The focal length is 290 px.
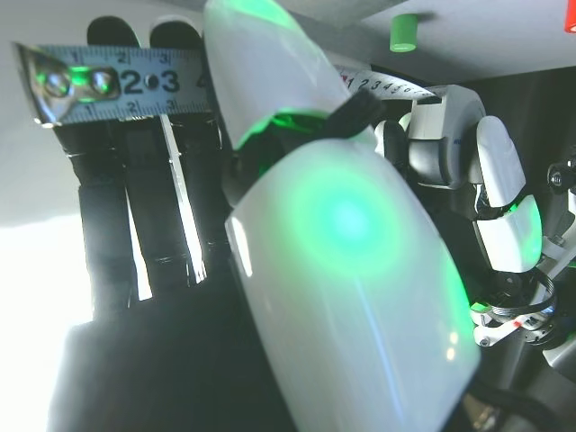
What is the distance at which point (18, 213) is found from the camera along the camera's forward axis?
28.2 cm

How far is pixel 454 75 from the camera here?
582 mm

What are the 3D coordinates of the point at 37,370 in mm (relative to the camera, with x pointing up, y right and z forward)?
(-168, -305, 326)

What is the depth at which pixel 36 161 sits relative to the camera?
279 mm

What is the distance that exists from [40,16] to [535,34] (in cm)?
60.2

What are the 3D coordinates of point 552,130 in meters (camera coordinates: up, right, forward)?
(0.202, 0.523, 0.541)

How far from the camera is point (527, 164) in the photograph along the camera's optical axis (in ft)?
1.858

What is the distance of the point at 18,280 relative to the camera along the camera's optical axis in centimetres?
29.6

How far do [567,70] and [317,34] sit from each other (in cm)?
51.1

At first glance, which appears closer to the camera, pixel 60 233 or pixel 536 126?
pixel 60 233

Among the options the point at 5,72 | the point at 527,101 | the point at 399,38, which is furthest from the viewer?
the point at 527,101

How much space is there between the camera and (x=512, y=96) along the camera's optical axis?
561 millimetres

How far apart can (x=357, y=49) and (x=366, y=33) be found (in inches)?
2.34

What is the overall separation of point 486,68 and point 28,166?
73.7 centimetres

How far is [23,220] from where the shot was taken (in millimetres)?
285

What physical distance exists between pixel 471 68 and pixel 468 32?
187 mm

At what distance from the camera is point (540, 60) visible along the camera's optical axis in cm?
47.0

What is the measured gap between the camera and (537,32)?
368 millimetres

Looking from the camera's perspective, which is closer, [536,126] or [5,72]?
[5,72]

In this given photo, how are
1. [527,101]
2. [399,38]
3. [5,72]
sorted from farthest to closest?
[527,101] > [399,38] > [5,72]

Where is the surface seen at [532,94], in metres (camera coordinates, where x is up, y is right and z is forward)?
(0.275, 0.484, 0.543)

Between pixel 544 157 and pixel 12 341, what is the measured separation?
91.0cm
